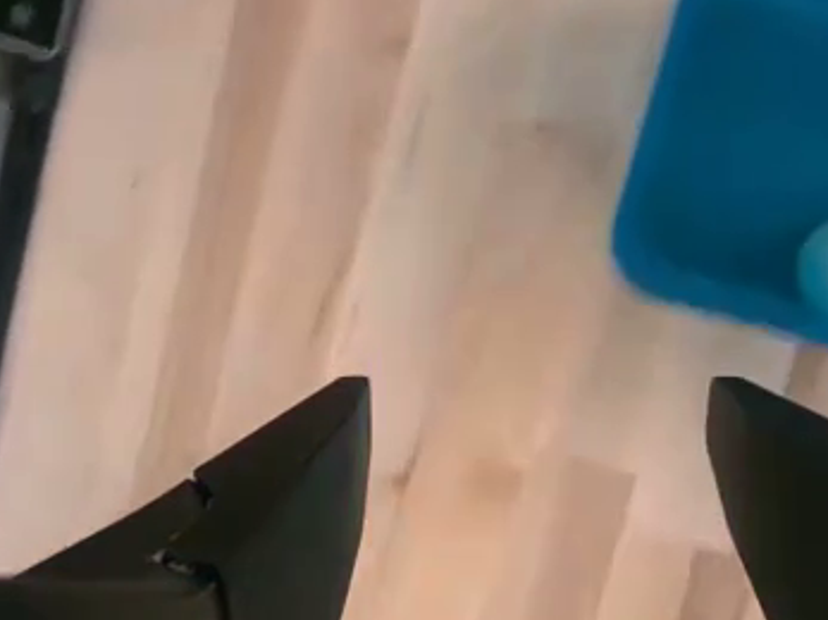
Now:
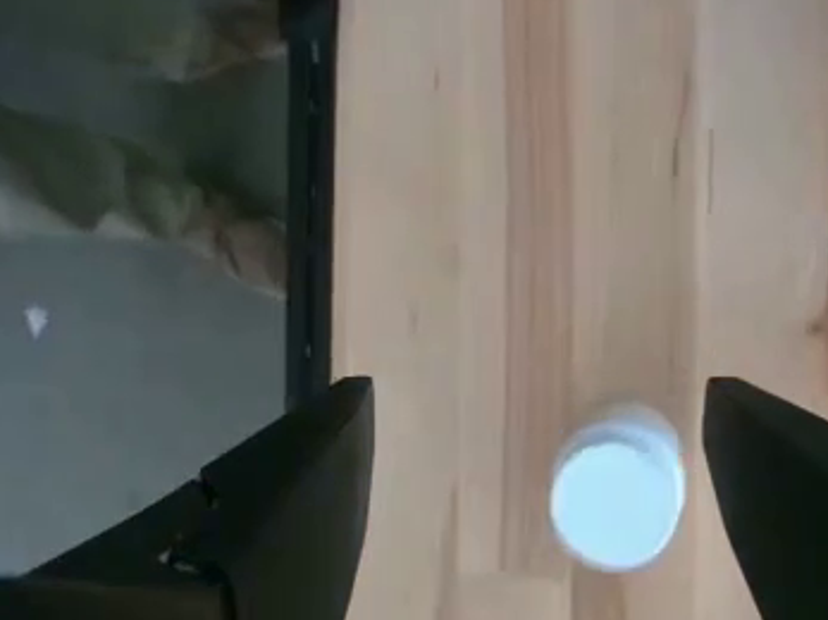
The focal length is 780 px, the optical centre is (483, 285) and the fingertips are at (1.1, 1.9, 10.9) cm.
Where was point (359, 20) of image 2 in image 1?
[76, 110]
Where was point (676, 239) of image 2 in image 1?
[307, 379]
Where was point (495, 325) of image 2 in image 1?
[142, 405]
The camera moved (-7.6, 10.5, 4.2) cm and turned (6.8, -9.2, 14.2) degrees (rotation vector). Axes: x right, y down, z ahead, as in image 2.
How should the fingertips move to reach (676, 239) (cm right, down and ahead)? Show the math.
Same point in image 1: (307, 379)
Lens distortion: small
With the camera's turn undone = (307, 379) rotated by (-6.8, 9.2, -14.2) degrees = (471, 496)
Disparity in y = 496 - 239 = 257 px
Pixels from centre = 496 - 285 = 211 px
Depth = (focal length * move down - pixels from centre * move ahead) / disparity = (780 * 10.5 - 211 * 4.2) / 257 = (8190 - 886.2) / 257 = 7303.8 / 257 = 28.4 cm
Right of the camera = (x - centre x) * depth / focal length = (676 - 483) * 28.4 / 780 = 7.0 cm
Down from the camera = (y - centre y) * depth / focal length = (239 - 285) * 28.4 / 780 = -1.7 cm
From the fingertips = (right, down, depth) - fingertips = (7.0, -1.7, 28.4) - (1.1, 1.9, 10.9) = (5.9, -3.6, 17.5) cm
Would closing now pinch that exact spot? no
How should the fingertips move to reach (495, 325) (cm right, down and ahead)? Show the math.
Same point in image 1: (142, 405)
Lens distortion: small
With the camera's turn undone = (142, 405) rotated by (-6.8, 9.2, -14.2) degrees = (323, 557)
Disparity in y = 557 - 325 = 232 px
Pixels from centre = 557 - 285 = 272 px
Depth = (focal length * move down - pixels from centre * move ahead) / disparity = (780 * 10.5 - 272 * 4.2) / 232 = (8190 - 1142.4) / 232 = 7047.6 / 232 = 30.4 cm
Right of the camera = (x - centre x) * depth / focal length = (495 - 483) * 30.4 / 780 = 0.5 cm
Down from the camera = (y - centre y) * depth / focal length = (325 - 285) * 30.4 / 780 = 1.6 cm
From the fingertips = (right, down, depth) - fingertips = (0.5, 1.6, 30.4) - (1.1, 1.9, 10.9) = (-0.6, -0.3, 19.5) cm
Would closing now pinch that exact spot? no
